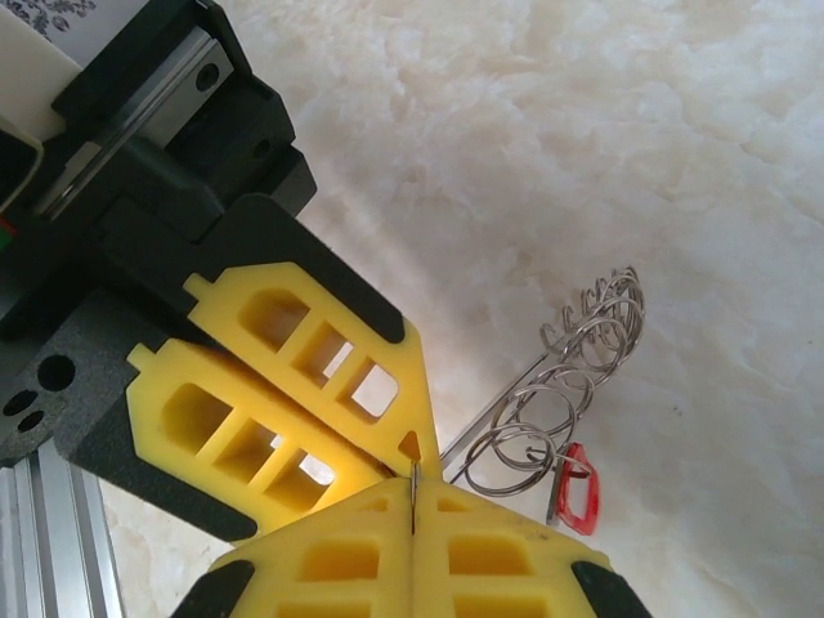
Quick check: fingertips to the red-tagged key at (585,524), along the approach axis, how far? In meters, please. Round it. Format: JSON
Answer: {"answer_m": 0.08}
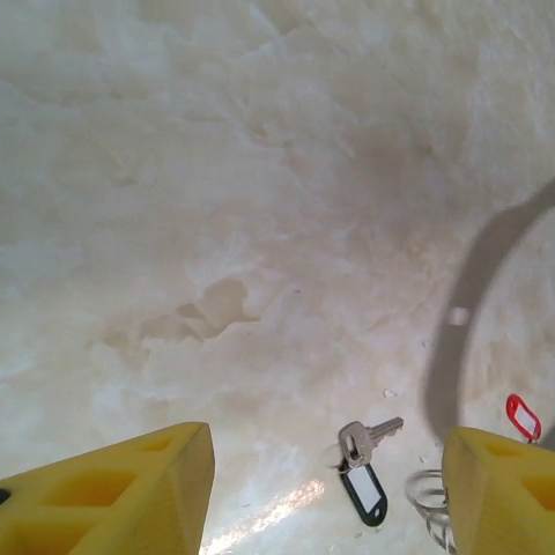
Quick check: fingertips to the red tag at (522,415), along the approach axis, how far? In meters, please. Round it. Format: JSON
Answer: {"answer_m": 0.23}
